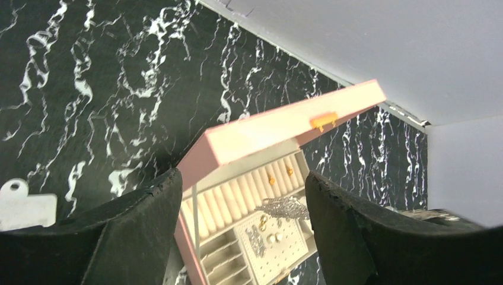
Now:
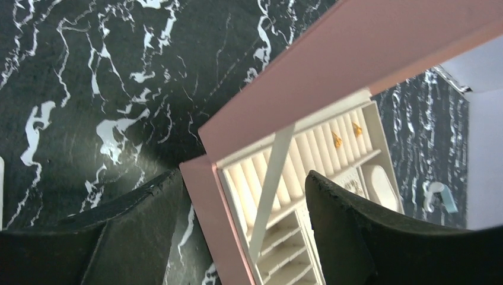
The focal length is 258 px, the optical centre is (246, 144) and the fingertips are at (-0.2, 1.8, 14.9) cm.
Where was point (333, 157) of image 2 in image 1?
[268, 191]
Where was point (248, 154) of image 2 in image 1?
[201, 191]
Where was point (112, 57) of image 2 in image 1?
[120, 131]
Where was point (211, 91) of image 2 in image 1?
[185, 147]
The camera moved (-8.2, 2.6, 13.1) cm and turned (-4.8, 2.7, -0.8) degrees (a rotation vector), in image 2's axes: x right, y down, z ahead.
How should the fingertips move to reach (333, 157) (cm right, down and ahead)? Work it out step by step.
Same point in image 1: (268, 191)
Lens distortion: small
Without the rotation = (268, 191) rotated by (4.8, -2.7, 0.8) degrees = (255, 169)
Shift in x = 255 - 333 = -78 px
Pixels from centre = 255 - 246 = 9 px
Depth = (focal length · move right - pixels from centre · move ahead) / shift = (258 · (-8.2) - 9 · 13.1) / (-78) = (-2115.6 - 117.9) / (-78) = -2233.5 / (-78) = 28.6 cm
Right of the camera = (x - centre x) · depth / focal length = (333 - 246) · 28.6 / 258 = 9.6 cm
Down from the camera = (y - centre y) · depth / focal length = (157 - 144) · 28.6 / 258 = 1.4 cm
From the fingertips = (right, down, depth) - fingertips = (9.6, 1.4, 28.6) - (-0.2, 1.8, 14.9) = (9.8, -0.4, 13.7) cm
Between the fingers? no
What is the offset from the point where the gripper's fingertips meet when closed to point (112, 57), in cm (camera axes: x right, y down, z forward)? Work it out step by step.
Same point in image 1: (120, 131)
Lens distortion: small
Without the rotation = (120, 131) rotated by (4.8, -2.7, 0.8) degrees = (104, 107)
Shift in y = 107 - 57 = 50 px
Pixels from centre = 107 - 144 = -37 px
Depth = (focal length · move down - pixels from centre · move ahead) / shift = (258 · 2.6 - (-37) · 13.1) / 50 = (670.8 - (-484.7)) / 50 = 1155.5 / 50 = 23.1 cm
Right of the camera ≈ -12.1 cm
Down from the camera ≈ -8.0 cm
From the fingertips = (right, down, depth) - fingertips = (-12.1, -8.0, 23.1) - (-0.2, 1.8, 14.9) = (-11.9, -9.8, 8.2) cm
Between the fingers? no
